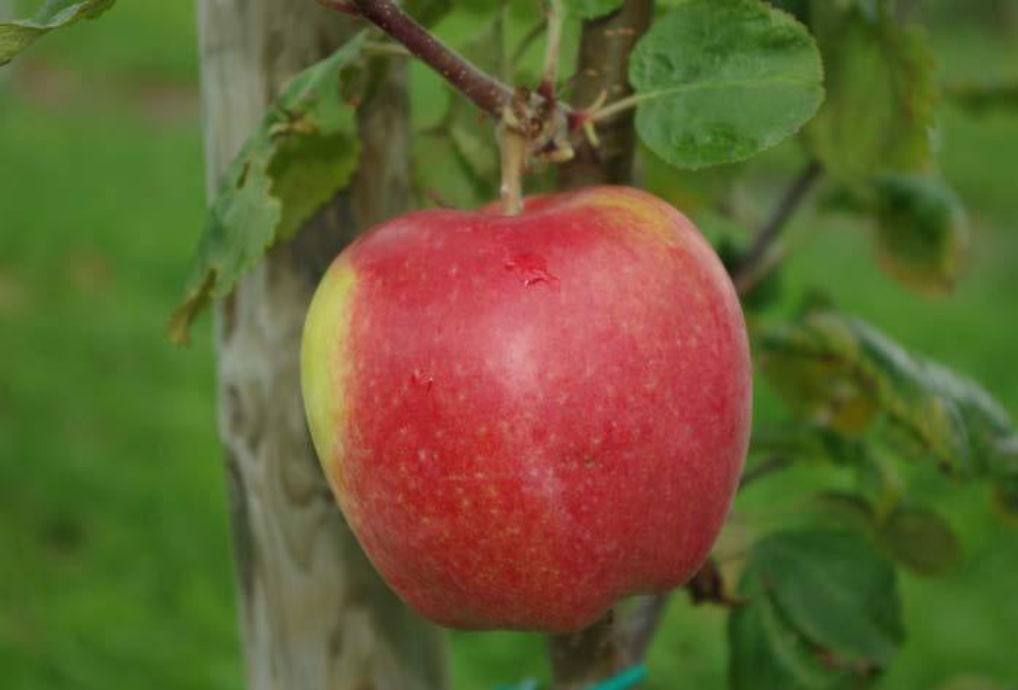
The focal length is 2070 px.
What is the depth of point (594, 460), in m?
0.354
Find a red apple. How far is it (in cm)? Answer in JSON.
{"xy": [530, 406], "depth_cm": 35.1}
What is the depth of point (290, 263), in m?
0.464
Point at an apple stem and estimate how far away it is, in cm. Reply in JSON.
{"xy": [512, 164], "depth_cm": 37.3}
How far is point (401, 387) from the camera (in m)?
0.357
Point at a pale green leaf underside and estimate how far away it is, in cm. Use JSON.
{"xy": [277, 180], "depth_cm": 42.8}
